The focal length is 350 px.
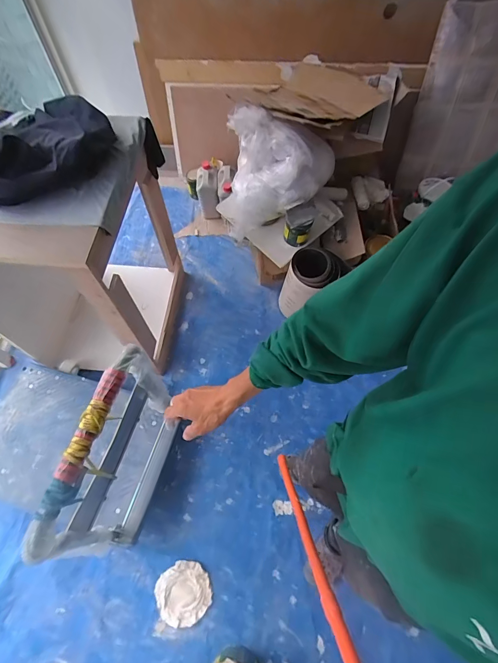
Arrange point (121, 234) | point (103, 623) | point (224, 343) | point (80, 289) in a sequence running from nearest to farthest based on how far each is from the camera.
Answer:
point (80, 289) < point (103, 623) < point (224, 343) < point (121, 234)

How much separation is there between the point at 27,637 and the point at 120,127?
1.616m

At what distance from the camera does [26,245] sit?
880mm

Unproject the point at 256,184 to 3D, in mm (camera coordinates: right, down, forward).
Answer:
(31, -584, 1392)

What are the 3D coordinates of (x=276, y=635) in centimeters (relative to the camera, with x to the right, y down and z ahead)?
(8.9, 98.0, 113.3)

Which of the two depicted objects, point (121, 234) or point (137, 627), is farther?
point (121, 234)

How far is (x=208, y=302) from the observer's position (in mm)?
1699

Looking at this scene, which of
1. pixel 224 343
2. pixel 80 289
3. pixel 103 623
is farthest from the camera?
pixel 224 343

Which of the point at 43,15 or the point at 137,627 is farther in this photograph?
the point at 43,15

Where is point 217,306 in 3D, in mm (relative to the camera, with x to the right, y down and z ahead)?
(-153, -119, 1691)

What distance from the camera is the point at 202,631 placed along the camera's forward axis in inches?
44.44

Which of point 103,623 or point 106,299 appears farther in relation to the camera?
point 103,623

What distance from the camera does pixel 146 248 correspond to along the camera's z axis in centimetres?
189.4

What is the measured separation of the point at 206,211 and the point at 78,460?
1.543 m

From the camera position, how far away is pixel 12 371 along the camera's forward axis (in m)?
1.409

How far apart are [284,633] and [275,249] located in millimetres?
1361

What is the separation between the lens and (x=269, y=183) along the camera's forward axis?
54.86 inches

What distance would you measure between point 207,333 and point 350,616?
115.7 cm

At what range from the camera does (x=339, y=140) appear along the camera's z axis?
1.478 meters

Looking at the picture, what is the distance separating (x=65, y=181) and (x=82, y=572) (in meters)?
1.272

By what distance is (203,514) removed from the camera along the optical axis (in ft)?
4.230

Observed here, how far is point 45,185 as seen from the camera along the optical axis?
3.062 feet

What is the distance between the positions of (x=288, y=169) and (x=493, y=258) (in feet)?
4.193
